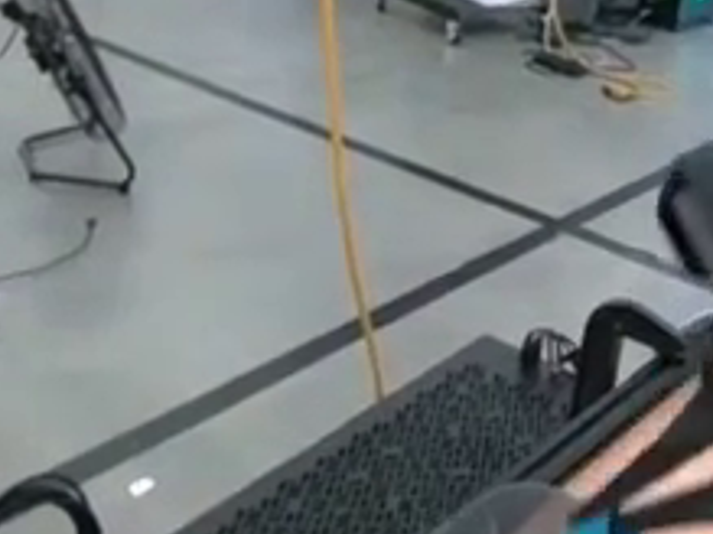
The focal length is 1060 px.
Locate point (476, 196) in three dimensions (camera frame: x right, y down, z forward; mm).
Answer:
(363, -204, 3134)

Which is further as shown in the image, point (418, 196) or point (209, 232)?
point (418, 196)

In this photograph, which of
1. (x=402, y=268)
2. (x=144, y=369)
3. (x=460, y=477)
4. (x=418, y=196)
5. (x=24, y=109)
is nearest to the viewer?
(x=460, y=477)

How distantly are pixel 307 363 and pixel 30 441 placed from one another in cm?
55.8

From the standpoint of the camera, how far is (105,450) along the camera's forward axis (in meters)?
2.006

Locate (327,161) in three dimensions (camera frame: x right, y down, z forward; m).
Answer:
(-0.072, -0.315, 3.310)

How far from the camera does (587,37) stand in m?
4.741

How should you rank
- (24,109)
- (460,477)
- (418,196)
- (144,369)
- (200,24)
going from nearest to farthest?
(460,477)
(144,369)
(418,196)
(24,109)
(200,24)

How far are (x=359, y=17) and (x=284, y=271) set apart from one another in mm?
2390

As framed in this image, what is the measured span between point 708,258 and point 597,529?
3.79 inches

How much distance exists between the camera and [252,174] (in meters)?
3.175

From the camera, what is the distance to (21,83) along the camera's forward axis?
3.718m

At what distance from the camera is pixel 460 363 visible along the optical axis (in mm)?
1191

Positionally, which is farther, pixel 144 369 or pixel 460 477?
pixel 144 369

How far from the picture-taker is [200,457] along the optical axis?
78.37 inches

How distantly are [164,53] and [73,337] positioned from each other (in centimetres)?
200.5

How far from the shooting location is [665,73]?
435.2cm

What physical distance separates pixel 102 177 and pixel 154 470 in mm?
1331

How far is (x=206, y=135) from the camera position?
11.267 feet

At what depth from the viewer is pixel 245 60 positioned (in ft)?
13.542

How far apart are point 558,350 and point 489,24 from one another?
3.811 m

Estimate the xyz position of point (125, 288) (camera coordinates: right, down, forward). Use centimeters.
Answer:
(-51.0, 5.5, 255.1)
